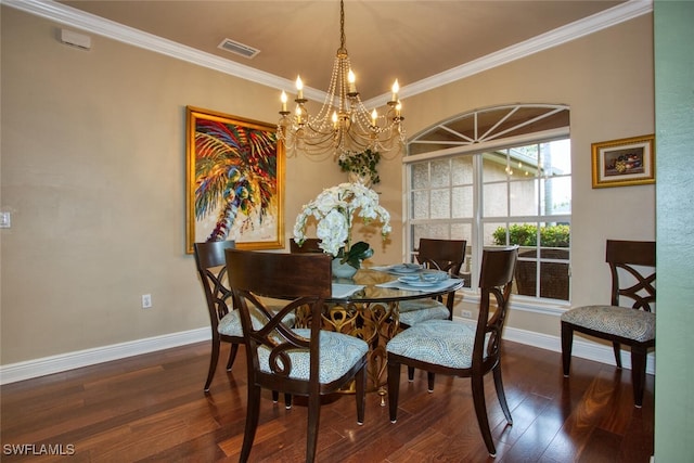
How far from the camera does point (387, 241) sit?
4.27m

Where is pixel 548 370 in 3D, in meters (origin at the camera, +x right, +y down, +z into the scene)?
(1.48, 1.02, 2.55)

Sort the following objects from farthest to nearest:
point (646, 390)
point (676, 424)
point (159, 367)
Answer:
1. point (159, 367)
2. point (646, 390)
3. point (676, 424)

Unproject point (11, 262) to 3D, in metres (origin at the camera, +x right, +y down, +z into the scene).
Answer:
(-2.33, 0.22, 2.40)

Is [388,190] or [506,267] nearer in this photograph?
[506,267]

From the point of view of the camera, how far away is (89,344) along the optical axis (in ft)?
8.87

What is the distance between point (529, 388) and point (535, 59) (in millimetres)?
2678

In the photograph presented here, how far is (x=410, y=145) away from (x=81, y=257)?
10.9 feet

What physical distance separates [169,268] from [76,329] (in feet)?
2.56

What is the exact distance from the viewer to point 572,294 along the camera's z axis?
2.88m

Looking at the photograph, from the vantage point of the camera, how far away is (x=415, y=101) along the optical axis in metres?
3.91

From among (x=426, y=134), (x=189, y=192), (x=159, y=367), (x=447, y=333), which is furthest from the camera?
(x=426, y=134)

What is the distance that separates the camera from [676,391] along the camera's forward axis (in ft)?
4.19

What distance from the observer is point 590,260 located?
276 centimetres

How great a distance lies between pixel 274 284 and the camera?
1.33 meters

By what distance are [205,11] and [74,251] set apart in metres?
2.06

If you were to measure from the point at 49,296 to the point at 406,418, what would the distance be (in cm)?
265

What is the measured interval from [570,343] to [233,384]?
2332 mm

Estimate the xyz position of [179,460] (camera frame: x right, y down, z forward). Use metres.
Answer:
(-0.76, 1.04, 1.58)

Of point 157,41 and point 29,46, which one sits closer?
point 29,46

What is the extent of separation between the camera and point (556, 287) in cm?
305

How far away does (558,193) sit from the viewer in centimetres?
301

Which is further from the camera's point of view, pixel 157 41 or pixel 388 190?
pixel 388 190
